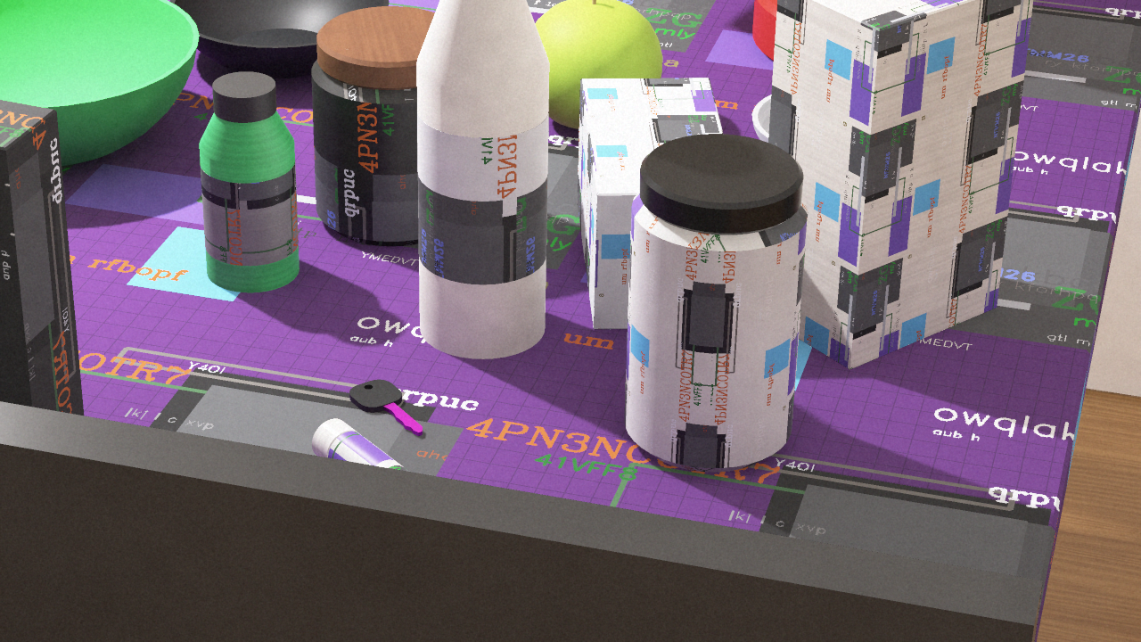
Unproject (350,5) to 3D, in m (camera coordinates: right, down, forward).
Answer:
(-0.130, -0.186, 1.505)

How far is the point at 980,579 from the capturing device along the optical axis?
2.150 feet

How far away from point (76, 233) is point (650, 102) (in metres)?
0.299

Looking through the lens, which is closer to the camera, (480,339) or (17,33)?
(480,339)

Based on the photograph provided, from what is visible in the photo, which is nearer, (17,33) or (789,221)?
(789,221)

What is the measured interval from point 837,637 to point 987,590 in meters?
0.040

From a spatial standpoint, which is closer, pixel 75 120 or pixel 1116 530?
pixel 75 120

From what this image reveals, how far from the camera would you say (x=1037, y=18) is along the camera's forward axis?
1.558 metres

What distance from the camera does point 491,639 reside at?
0.688 metres

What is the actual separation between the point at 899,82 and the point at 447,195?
209 mm

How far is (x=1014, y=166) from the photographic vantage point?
4.530ft

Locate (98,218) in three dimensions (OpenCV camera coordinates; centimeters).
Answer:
(-24.2, -5.2, 130.8)

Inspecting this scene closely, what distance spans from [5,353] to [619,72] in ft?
1.475

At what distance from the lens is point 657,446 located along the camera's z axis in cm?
111.1

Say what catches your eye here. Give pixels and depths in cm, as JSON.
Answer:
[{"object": "jar", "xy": [714, 301], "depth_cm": 106.5}]

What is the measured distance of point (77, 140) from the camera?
1313mm

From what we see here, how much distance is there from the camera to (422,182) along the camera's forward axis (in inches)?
45.92

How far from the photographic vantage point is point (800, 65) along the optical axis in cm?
115.3
